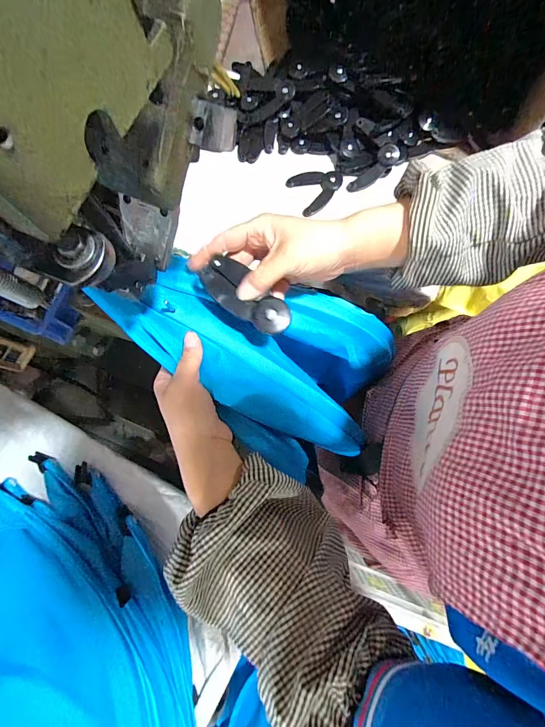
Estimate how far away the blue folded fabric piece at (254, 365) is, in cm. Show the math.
Edges: (166, 266), (360, 451)
Actual size ~ 28.1 cm
Size in the image = sqrt((360 - 166)**2 + (451 - 266)**2) = 268 px
Focal length ~ 330 px
Distance from the camera = focal length * actual size / size in the image = 330 * 28.1 / 268 = 34.6 cm
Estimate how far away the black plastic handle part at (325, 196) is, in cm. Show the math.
Edges: (285, 183), (343, 179)
Actual size ~ 9.8 cm
Size in the image = sqrt((343 - 285)**2 + (183 - 179)**2) = 58 px
Distance from the camera = focal length * actual size / size in the image = 330 * 9.8 / 58 = 55.8 cm
